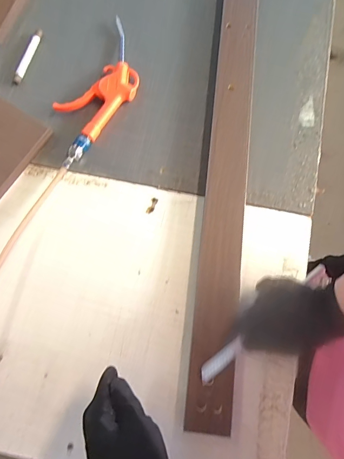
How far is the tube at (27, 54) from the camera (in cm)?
57.7
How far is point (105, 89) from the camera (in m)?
0.538
